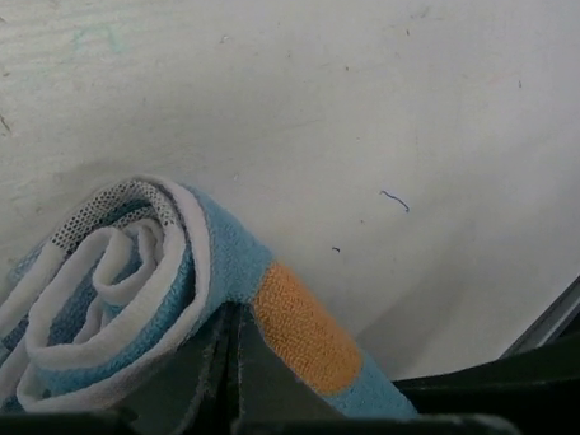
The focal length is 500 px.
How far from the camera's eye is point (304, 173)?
7.90 inches

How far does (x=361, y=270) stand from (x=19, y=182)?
0.148 m

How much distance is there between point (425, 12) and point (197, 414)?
0.752ft

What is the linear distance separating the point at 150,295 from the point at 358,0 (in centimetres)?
16.0

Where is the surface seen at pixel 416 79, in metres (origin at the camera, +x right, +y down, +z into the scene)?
(0.061, -0.067, 0.244)

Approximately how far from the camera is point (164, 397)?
0.080 metres

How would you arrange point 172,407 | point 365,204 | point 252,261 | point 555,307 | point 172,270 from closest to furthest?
point 172,407 < point 172,270 < point 252,261 < point 365,204 < point 555,307

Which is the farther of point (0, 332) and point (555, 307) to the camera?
point (555, 307)

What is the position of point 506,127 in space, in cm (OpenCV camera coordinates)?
(13.0, -5.4, 30.5)

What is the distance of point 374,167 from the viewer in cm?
22.8

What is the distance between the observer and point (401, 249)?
246 millimetres

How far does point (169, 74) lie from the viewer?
0.159 meters

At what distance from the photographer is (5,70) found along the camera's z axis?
12.8 centimetres

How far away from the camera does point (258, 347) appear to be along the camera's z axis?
106mm

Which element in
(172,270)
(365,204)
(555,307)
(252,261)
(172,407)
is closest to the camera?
(172,407)

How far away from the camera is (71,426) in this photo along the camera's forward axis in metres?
0.032

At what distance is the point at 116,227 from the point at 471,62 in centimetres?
21.8

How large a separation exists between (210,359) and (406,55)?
0.615ft

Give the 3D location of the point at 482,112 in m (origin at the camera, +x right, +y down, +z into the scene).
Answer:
(0.108, -0.059, 0.285)

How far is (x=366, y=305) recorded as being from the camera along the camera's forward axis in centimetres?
23.3

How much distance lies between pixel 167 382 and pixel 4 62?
98 mm

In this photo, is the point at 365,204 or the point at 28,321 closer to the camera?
the point at 28,321

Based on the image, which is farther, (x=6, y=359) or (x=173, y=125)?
(x=173, y=125)
